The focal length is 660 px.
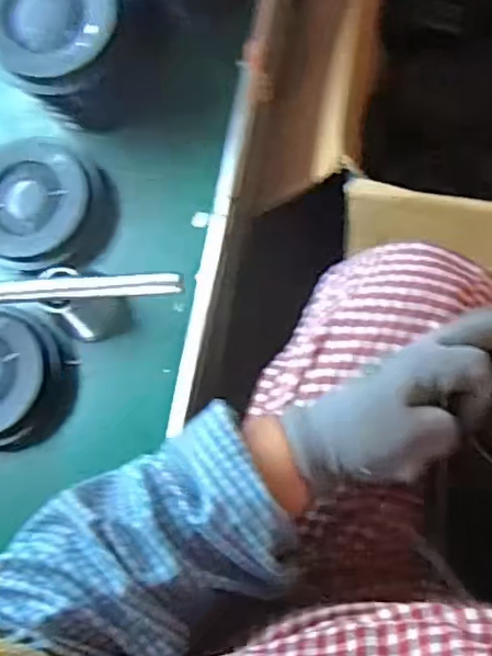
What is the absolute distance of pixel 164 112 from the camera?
2.309 feet

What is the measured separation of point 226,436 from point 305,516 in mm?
109

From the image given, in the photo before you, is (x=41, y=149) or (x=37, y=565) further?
(x=41, y=149)

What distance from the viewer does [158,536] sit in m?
0.34

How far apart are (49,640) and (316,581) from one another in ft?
0.55

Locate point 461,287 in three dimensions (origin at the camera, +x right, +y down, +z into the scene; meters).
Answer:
(0.157, -0.028, 0.465)

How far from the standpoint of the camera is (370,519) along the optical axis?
426 millimetres

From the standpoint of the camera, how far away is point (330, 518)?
42.9 cm

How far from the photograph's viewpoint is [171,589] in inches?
13.24

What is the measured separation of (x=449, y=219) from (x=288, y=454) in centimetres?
33.2

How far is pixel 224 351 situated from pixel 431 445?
0.41 meters

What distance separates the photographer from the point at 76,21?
0.58 m

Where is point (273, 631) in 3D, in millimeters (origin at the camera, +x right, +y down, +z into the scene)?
(15, 158, 337)

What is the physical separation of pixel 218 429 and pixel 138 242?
31.2cm

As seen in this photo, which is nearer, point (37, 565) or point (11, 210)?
point (37, 565)

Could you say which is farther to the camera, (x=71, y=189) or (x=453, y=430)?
(x=71, y=189)

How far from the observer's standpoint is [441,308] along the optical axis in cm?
45.3

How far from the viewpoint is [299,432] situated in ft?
1.21

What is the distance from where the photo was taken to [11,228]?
0.63 metres

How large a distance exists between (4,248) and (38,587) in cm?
36.0

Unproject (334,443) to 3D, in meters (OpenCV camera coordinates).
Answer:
(0.050, 0.065, 0.360)
